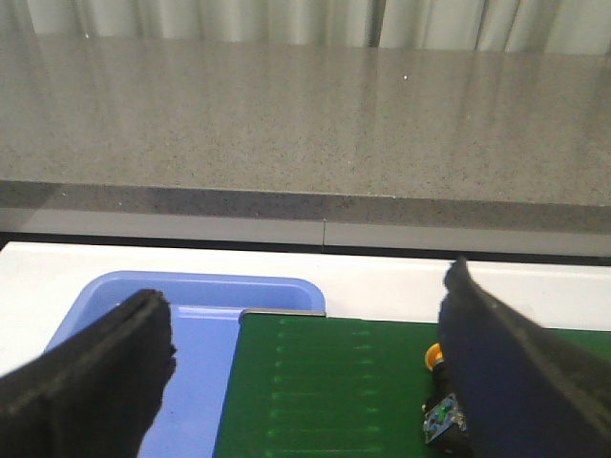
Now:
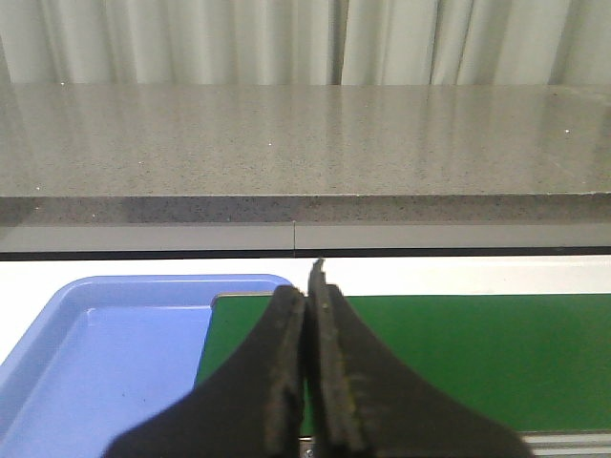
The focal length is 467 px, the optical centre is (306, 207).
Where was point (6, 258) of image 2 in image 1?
[34, 238]
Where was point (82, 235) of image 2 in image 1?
[109, 221]
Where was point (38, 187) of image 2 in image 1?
[65, 171]
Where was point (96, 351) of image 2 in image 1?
hidden
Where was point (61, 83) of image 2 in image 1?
[86, 36]
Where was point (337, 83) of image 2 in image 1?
[375, 44]
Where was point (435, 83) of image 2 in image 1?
[482, 49]
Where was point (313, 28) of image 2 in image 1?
out of view
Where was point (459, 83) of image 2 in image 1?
[508, 50]
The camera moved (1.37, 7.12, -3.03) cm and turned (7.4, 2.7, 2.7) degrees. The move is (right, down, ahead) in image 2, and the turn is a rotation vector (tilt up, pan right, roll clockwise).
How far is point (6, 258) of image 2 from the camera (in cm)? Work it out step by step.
In image 1: (34, 238)
Lens distortion: small
Without the rotation = (34, 238) rotated by (-7.4, -2.7, -2.7) degrees = (1, 315)
Shift in y = 315 - 258 = 57 px
Pixels from centre = 315 - 207 = 108 px
Depth = (focal length × move down - pixels from centre × move ahead) / shift = (467 × 7.12 - 108 × (-3.03)) / 57 = (3325.04 - (-327.24)) / 57 = 3652.28 / 57 = 64.1 cm
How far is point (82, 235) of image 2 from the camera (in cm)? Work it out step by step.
In image 1: (109, 221)
Lens distortion: small
Without the rotation = (109, 221) rotated by (-7.4, -2.7, -2.7) degrees = (82, 293)
Shift in y = 293 - 235 = 58 px
Pixels from centre = 293 - 207 = 86 px
Depth = (focal length × move down - pixels from centre × move ahead) / shift = (467 × 7.12 - 86 × (-3.03)) / 58 = (3325.04 - (-260.58)) / 58 = 3585.62 / 58 = 61.8 cm
